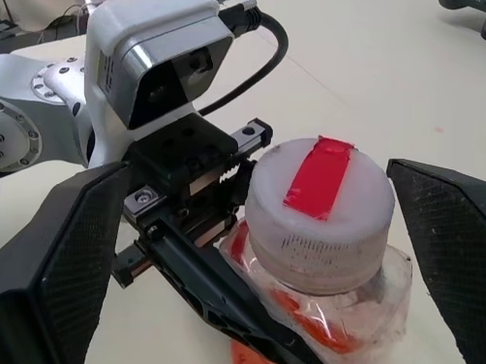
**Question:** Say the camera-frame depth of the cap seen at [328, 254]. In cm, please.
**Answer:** The camera is 9.3 cm from the cap seen at [328, 254].

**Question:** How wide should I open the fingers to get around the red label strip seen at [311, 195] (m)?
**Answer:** 0.011 m, roughly.

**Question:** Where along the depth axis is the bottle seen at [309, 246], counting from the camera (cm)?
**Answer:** I'd say 9.2 cm.

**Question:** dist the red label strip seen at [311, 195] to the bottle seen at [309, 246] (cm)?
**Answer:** Straight line: 1.3 cm.

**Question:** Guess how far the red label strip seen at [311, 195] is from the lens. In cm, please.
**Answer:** 9.7 cm.

